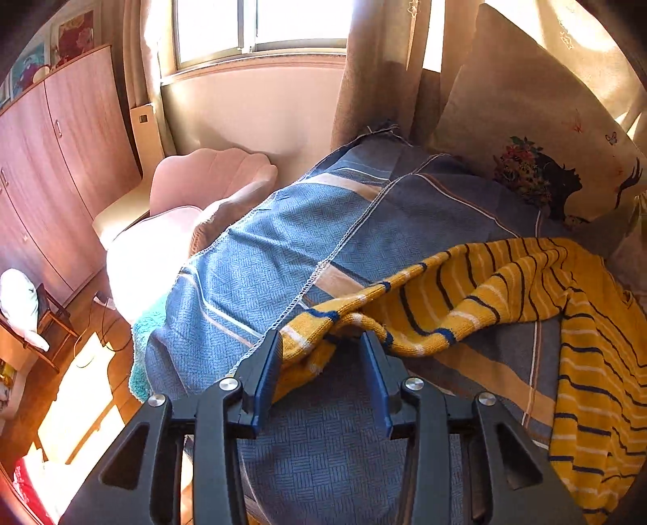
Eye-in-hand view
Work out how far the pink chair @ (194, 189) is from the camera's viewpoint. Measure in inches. 30.0
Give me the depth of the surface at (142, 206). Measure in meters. 0.876
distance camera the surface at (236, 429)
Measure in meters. 0.064
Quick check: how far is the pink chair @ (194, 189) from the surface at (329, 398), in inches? 33.4
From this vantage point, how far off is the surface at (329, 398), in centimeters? 14.8
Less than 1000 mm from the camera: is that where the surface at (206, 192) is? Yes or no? yes
